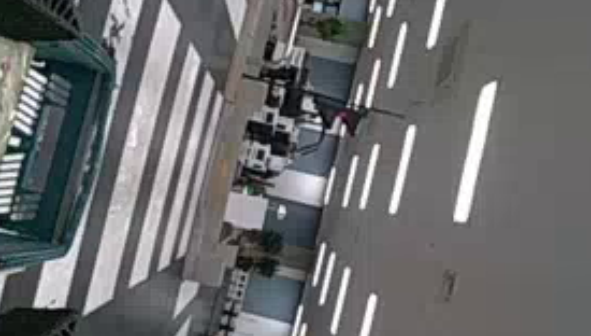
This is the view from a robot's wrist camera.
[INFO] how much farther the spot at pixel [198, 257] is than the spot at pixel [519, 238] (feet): 11.3
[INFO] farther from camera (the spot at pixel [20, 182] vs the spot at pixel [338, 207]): spot at pixel [338, 207]
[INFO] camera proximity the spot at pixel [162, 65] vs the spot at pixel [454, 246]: spot at pixel [162, 65]
